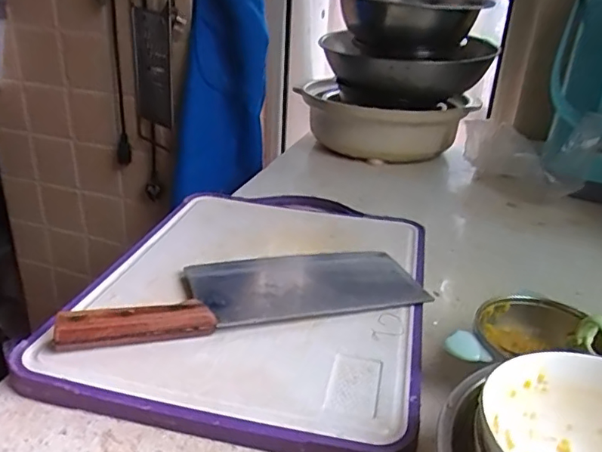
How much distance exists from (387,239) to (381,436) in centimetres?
32.8

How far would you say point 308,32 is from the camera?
1525 millimetres

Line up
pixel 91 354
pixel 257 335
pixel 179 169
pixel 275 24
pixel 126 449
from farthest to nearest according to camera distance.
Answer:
pixel 275 24 → pixel 179 169 → pixel 257 335 → pixel 91 354 → pixel 126 449

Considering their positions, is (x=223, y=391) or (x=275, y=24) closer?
(x=223, y=391)

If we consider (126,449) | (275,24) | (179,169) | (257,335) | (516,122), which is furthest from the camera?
(275,24)

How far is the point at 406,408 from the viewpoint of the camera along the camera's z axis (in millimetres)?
377

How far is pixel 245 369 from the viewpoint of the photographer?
41.0cm

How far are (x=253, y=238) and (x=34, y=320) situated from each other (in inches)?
34.90

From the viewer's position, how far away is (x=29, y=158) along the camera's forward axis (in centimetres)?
110.3

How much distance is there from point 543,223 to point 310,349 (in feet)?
1.46

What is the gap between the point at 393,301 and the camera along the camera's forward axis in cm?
49.1

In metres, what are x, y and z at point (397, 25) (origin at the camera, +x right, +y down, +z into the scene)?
(0.162, -0.336, 0.894)

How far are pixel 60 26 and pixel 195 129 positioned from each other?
315 mm

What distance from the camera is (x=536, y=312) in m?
0.45

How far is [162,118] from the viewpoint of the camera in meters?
0.92

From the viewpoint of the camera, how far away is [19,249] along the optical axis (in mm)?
1227

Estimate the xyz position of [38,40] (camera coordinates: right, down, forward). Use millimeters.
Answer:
(-477, -338, 974)

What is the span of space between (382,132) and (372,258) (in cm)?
36.5

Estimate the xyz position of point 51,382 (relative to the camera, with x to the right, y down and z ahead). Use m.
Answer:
(-0.179, 0.112, 0.384)

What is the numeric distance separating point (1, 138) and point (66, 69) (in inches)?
9.93

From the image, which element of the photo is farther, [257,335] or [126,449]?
[257,335]

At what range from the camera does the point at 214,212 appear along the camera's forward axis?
0.70 metres

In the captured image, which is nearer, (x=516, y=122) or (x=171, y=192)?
(x=516, y=122)
